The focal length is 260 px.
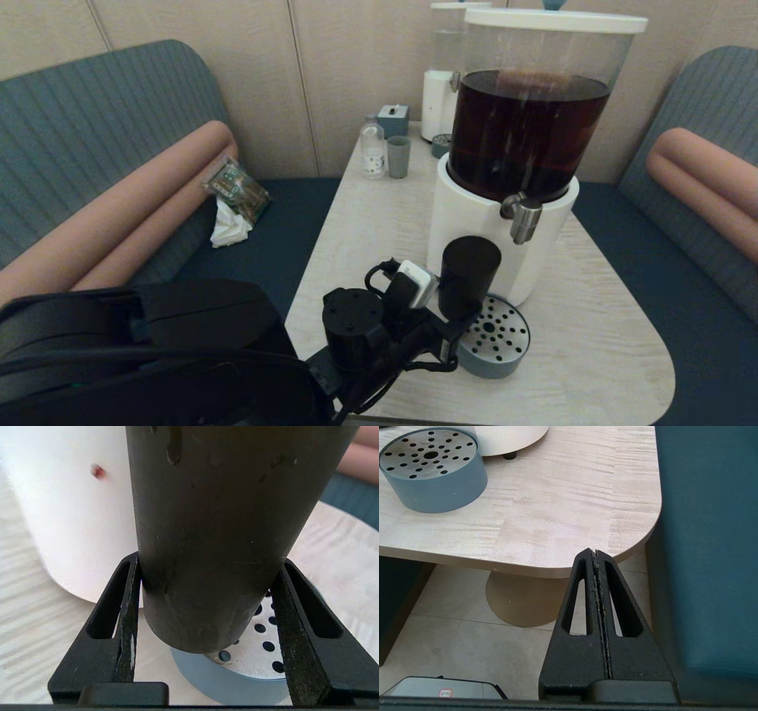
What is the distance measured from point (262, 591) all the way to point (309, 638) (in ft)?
0.100

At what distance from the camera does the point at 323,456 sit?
0.066m

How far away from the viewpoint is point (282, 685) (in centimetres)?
16.0

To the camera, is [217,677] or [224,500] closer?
[224,500]

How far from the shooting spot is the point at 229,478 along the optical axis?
66 millimetres

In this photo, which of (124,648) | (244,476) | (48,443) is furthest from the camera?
(48,443)

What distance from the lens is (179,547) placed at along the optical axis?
8.7 cm

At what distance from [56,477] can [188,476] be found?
106mm

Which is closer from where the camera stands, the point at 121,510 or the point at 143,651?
the point at 121,510

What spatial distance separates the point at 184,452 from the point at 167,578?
5.0cm

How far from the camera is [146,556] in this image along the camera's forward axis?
104 mm

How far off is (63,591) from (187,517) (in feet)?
0.730

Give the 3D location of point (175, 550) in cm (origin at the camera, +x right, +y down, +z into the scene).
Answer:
(-0.5, -0.6, 8.9)

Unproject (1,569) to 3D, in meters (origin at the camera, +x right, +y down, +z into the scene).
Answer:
(-0.206, 0.001, 0.272)

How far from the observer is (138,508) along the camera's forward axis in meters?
0.093

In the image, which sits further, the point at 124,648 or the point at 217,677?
the point at 217,677

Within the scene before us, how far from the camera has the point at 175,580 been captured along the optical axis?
3.95 inches

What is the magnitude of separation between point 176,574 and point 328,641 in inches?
2.22

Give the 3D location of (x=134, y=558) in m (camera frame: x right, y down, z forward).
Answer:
(-0.028, -0.005, 0.129)

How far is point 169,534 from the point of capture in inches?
3.37

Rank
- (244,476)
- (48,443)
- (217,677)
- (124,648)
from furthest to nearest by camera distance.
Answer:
(217,677), (48,443), (124,648), (244,476)

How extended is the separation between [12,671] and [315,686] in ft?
0.707

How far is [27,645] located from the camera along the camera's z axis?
21.1cm
